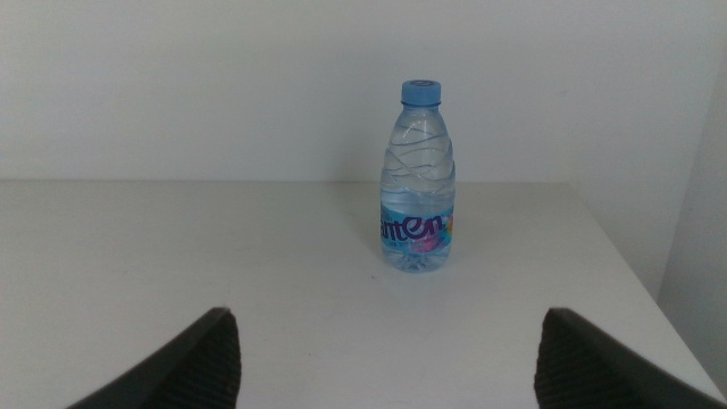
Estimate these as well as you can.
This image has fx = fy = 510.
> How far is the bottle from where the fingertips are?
313mm
